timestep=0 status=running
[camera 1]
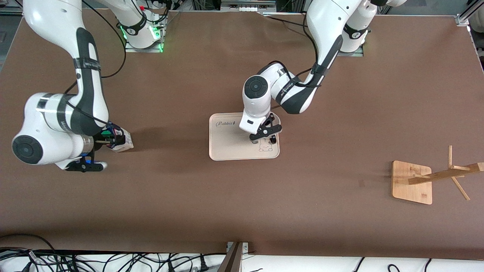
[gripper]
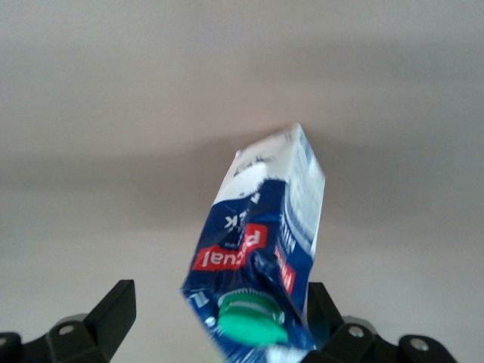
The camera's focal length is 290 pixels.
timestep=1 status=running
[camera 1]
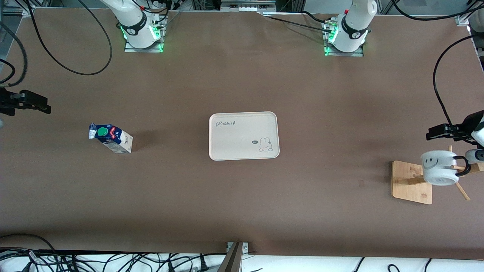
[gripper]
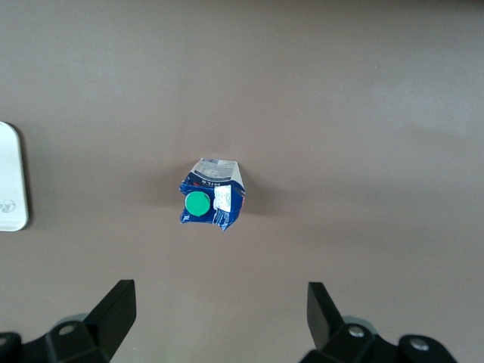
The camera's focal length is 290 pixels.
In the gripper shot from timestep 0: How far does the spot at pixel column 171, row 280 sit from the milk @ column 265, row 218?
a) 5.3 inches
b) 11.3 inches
b
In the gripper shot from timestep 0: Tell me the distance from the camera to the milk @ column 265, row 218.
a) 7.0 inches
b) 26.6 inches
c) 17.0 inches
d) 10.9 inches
a
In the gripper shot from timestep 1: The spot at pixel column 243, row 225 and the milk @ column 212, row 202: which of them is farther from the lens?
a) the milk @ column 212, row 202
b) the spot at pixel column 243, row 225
b
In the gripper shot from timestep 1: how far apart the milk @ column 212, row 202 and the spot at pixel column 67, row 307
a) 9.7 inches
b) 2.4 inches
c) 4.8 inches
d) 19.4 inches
d
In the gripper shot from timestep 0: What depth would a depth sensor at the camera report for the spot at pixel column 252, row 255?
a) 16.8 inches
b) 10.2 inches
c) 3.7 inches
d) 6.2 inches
d
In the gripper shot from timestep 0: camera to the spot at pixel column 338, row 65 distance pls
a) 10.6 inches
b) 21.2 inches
a
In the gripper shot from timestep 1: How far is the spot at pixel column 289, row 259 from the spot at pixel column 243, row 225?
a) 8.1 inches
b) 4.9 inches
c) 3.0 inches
b
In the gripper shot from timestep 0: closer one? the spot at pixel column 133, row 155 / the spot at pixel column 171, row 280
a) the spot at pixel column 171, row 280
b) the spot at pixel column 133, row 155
b
